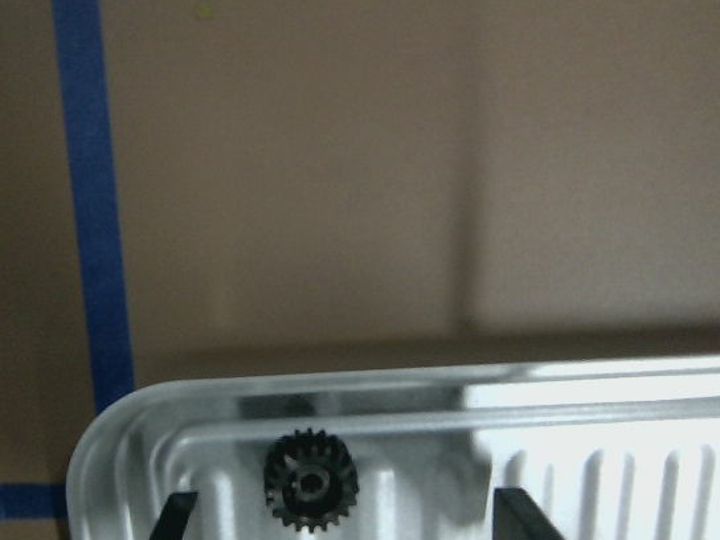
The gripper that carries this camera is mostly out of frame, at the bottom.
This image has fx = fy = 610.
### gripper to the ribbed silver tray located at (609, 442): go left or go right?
right

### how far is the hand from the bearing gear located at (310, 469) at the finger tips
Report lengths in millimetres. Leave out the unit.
30

